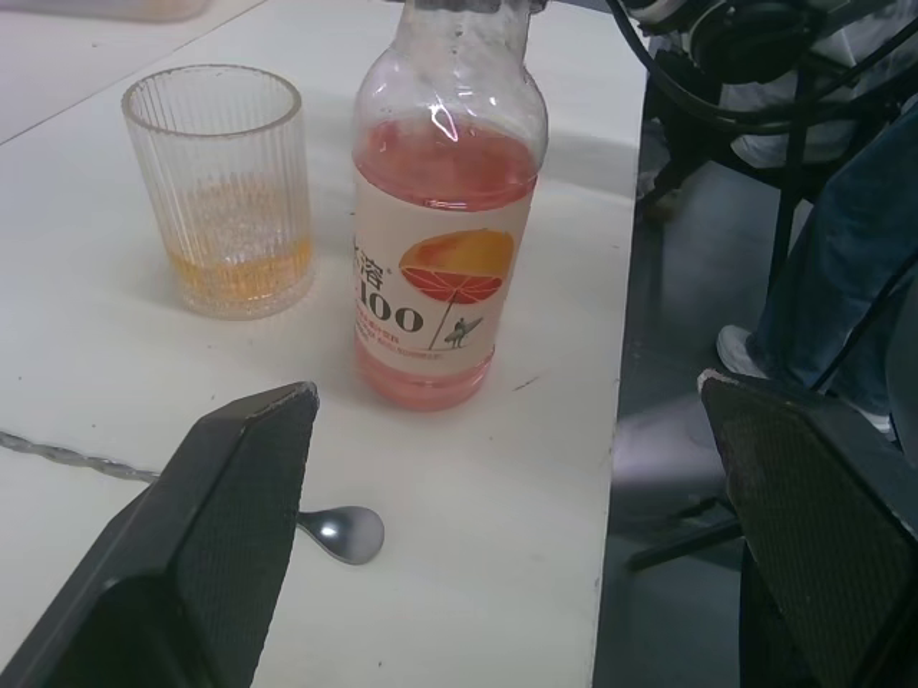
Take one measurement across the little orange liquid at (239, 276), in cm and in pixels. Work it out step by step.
Physical size ≈ 5.5 cm
Edge pixels: (181, 282), (306, 271)
Size in pixels = √((306 − 181)² + (282 − 271)²) = 125 px
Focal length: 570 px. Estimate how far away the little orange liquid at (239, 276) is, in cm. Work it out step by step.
Distance = focal length × physical size ÷ size in pixels = 570 × 5.5 ÷ 125 = 25.1 cm
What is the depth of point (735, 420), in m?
0.09
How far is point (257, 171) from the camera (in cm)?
22.0
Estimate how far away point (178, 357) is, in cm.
25.1
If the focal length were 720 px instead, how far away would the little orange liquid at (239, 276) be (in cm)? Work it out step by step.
Distance = focal length × physical size ÷ size in pixels = 720 × 5.5 ÷ 125 = 31.7 cm
